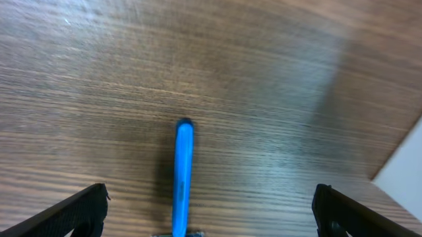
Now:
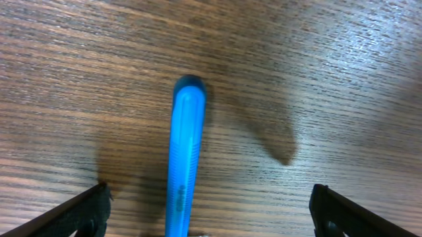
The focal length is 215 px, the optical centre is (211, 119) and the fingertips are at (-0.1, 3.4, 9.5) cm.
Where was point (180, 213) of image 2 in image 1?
[181, 208]
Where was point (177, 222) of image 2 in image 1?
[179, 218]
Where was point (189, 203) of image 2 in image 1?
[187, 199]
